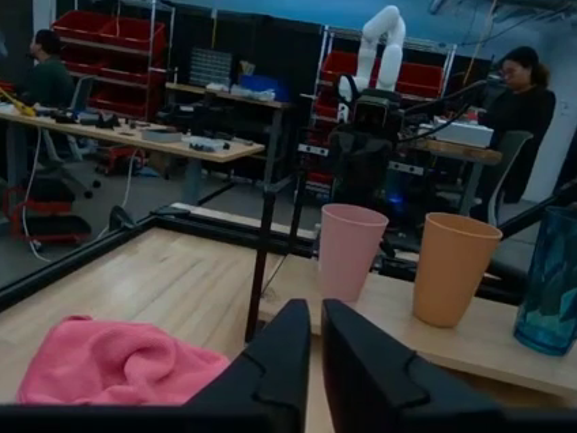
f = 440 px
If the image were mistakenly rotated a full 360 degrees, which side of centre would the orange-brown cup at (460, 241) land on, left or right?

Right.

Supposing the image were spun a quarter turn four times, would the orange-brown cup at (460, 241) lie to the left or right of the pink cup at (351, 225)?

Right.

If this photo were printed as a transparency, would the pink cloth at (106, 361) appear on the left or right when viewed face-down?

Right.

